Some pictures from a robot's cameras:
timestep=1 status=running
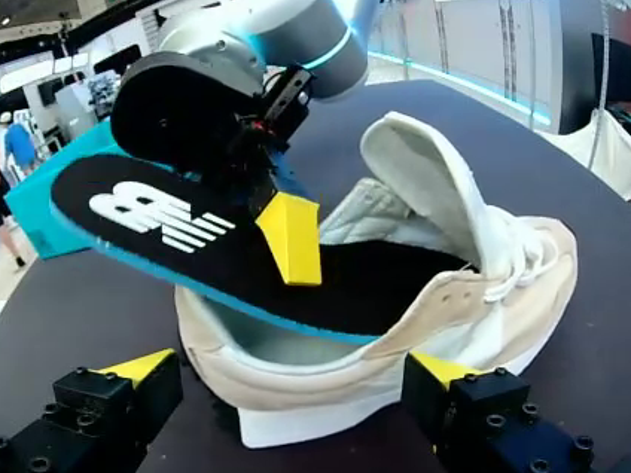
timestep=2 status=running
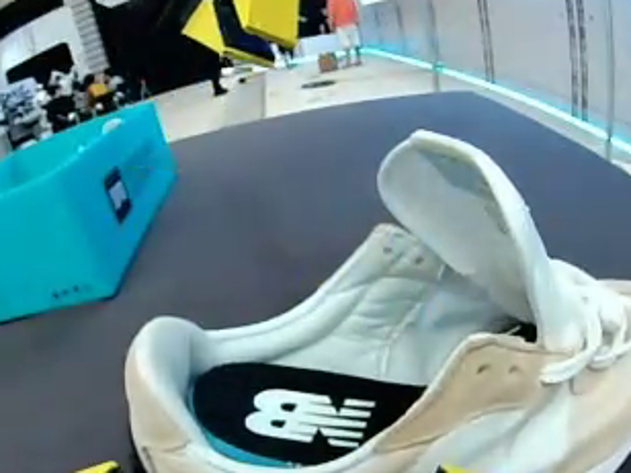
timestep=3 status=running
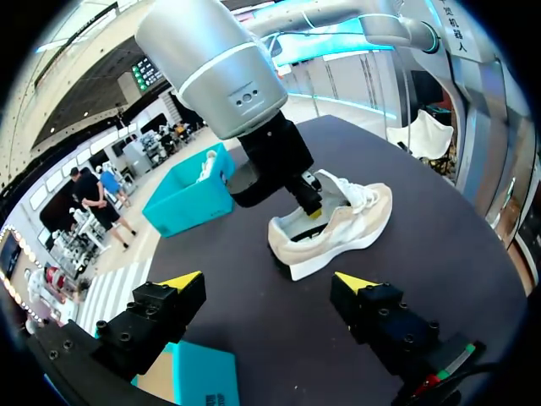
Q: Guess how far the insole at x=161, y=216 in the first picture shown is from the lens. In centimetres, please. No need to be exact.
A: Approximately 11 centimeters.
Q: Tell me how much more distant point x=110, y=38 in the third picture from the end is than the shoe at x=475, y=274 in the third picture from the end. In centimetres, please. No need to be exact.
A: Looks like 508 centimeters.
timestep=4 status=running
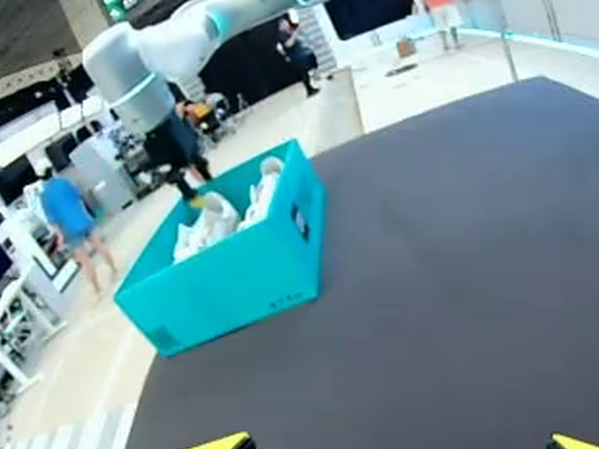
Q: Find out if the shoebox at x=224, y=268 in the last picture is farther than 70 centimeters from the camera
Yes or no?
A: No.
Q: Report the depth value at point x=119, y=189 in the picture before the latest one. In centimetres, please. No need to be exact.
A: It's roughly 392 centimeters from the lens.
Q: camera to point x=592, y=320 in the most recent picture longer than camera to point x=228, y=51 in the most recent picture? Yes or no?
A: No.
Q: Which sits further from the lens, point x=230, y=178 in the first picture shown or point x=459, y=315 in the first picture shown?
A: point x=230, y=178 in the first picture shown
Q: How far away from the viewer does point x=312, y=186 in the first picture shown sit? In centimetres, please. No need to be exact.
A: I'd estimate 42 centimeters.
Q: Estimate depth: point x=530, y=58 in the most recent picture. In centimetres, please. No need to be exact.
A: It's roughly 401 centimeters from the lens.
